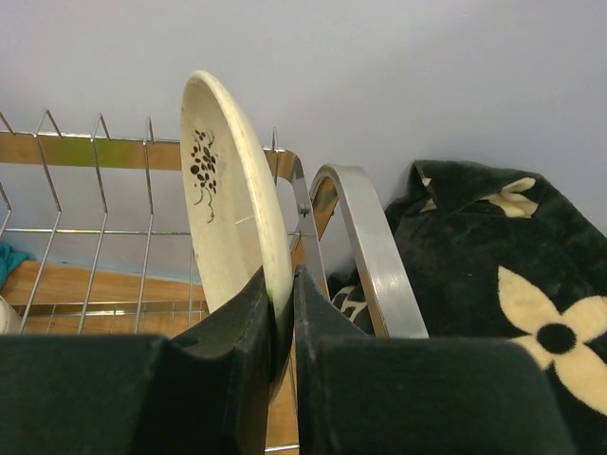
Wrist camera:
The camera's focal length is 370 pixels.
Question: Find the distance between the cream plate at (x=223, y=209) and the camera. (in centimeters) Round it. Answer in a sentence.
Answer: In camera coordinates, the cream plate at (x=223, y=209) has a depth of 22cm.

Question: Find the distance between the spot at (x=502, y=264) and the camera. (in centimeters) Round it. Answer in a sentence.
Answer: In camera coordinates, the spot at (x=502, y=264) has a depth of 38cm.

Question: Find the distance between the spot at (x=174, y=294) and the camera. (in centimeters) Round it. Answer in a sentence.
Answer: In camera coordinates, the spot at (x=174, y=294) has a depth of 58cm.

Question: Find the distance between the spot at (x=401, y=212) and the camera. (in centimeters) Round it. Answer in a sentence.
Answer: In camera coordinates, the spot at (x=401, y=212) has a depth of 46cm.

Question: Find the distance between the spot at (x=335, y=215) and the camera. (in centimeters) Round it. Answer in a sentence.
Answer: In camera coordinates, the spot at (x=335, y=215) has a depth of 49cm.

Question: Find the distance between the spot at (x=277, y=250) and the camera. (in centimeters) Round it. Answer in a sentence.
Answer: In camera coordinates, the spot at (x=277, y=250) has a depth of 11cm.

